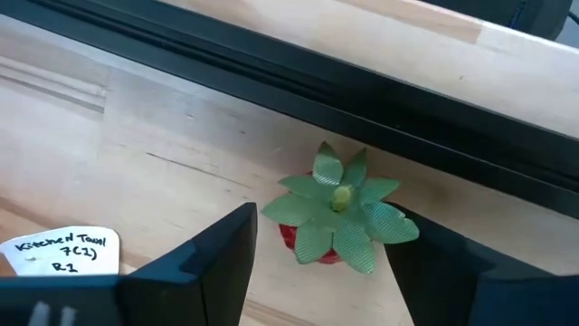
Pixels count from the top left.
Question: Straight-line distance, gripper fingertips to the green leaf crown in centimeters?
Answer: The distance separating the green leaf crown from the fingertips is 2.5 centimetres.

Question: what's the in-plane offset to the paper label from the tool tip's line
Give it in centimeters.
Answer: The end effector points straight at the paper label after shifting 12.3 centimetres left and 3.2 centimetres down.

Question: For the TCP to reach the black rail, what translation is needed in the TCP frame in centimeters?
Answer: The fingertips will meet the black rail after a gripper-frame move of 1.2 centimetres right, 4.1 centimetres up and 0.5 centimetres forward.

